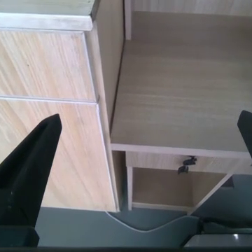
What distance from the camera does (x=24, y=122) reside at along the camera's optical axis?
44.7cm

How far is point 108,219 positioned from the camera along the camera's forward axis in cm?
107.6

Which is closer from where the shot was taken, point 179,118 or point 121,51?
point 179,118

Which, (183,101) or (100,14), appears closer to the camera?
(100,14)

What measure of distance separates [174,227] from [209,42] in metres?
0.805

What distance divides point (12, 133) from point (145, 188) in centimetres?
67.9

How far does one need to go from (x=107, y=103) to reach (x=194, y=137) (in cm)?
19.2

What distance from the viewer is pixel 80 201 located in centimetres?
90.3

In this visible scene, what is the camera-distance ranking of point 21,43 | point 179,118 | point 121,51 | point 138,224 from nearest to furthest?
point 21,43, point 179,118, point 121,51, point 138,224

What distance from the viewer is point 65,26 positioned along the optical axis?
266mm

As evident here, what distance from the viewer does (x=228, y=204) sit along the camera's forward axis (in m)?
1.105

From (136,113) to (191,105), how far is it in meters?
0.125

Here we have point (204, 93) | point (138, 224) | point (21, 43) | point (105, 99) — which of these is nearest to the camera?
point (21, 43)

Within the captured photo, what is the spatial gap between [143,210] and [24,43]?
0.977 meters

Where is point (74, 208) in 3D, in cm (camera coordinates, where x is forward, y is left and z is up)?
(101.6, 22.7, -36.7)

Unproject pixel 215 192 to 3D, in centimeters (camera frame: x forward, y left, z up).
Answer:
(113.9, -44.3, -33.2)

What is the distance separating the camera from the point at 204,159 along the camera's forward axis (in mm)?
523

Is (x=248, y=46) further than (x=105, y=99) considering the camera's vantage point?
Yes

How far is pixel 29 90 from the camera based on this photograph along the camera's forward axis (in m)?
0.366

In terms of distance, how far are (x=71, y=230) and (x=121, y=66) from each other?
817mm

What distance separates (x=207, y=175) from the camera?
81.4 centimetres

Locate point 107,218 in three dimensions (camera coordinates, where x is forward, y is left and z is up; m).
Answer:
(1.078, 0.088, -0.435)

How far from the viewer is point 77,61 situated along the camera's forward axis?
0.309 m
